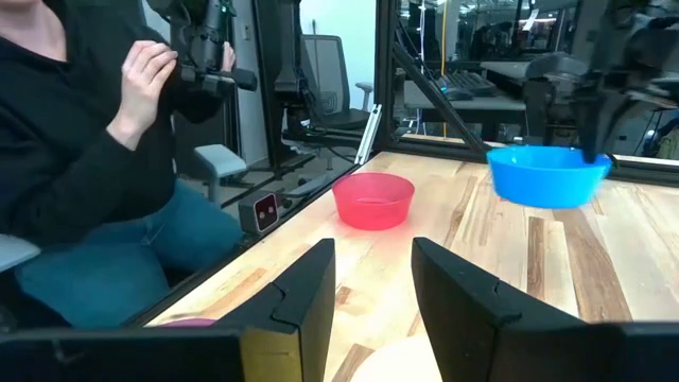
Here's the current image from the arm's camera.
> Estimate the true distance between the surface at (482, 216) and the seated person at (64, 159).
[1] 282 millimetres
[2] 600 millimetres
[2] 600 millimetres
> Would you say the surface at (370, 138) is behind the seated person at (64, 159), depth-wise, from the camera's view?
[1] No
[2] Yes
[2] Yes
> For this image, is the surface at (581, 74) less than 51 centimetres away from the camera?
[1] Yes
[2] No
[1] Yes
